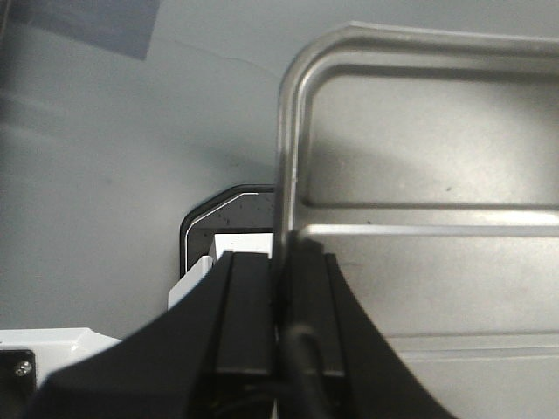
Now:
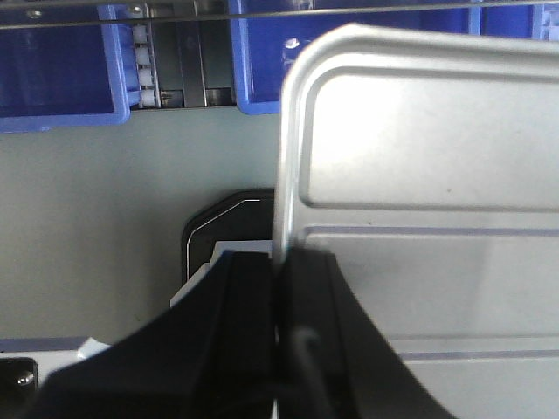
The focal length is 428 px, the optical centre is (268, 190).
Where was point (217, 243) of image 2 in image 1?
[216, 236]
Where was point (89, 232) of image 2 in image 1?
[85, 224]
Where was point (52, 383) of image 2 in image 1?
on the gripper
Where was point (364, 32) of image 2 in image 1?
moved
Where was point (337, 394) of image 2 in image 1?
on the gripper
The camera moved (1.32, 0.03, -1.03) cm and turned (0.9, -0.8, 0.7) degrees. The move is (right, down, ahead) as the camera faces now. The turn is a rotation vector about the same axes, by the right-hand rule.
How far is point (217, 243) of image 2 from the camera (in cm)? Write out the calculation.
Match in image 1: (216, 236)
Lens distortion: small
Corrected for the turn = (216, 236) rotated by (-0.9, 0.8, -0.7) degrees = (223, 243)
Disparity in x = 223 - 217 = 6 px, too small to triangulate
Depth by eye ≈ 86.6 cm
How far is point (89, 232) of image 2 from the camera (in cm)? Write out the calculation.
Match in image 1: (85, 224)
Lens distortion: small
Corrected for the turn = (85, 224) rotated by (-0.9, 0.8, -0.7) degrees = (92, 233)
Disparity in x = 92 - 89 = 3 px, too small to triangulate
Depth by eye ≈ 103.6 cm
